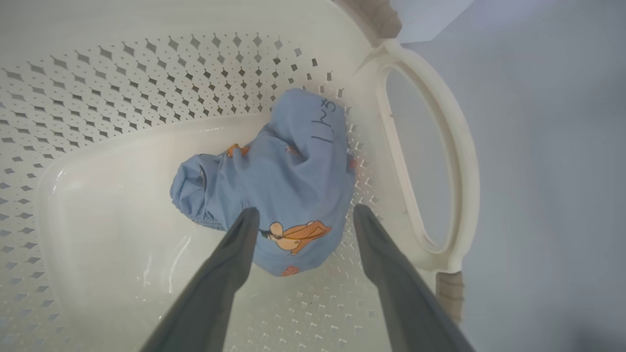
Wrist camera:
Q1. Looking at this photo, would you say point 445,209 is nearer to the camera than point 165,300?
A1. no

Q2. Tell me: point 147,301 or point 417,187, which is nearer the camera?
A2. point 147,301

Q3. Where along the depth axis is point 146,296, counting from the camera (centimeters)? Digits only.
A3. 22

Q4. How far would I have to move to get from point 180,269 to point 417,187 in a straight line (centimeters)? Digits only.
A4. 26

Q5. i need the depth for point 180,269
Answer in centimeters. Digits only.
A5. 23

